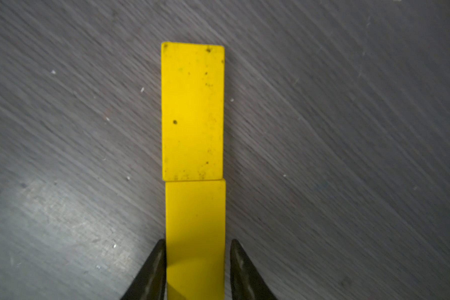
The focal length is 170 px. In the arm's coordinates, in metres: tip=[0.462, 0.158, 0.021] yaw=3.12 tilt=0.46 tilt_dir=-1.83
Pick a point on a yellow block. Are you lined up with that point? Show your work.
Yellow block: pixel (192, 64)
Going straight down, the gripper lands at: (203, 246)
Offset right in the picture: about -0.008 m
Offset up in the picture: about 0.088 m
Picture right, in the arm's axes = (cos(yaw), sin(yaw)) = (cos(3.12), sin(3.12)) = (-1.000, 0.022)
Picture up, in the arm's axes = (-sin(yaw), cos(yaw)) = (-0.022, -1.000)
Move = offset right * picture right + offset up * picture up = -0.008 * (-1.000, 0.022) + 0.088 * (-0.022, -1.000) = (0.006, -0.088) m
Target = tip + move = (0.462, 0.158) + (0.006, -0.088) = (0.468, 0.070) m
Distance to move = sqrt(0.006^2 + (-0.088)^2) = 0.088 m
Lined up (within 0.02 m)? 0.088 >= 0.02, so no
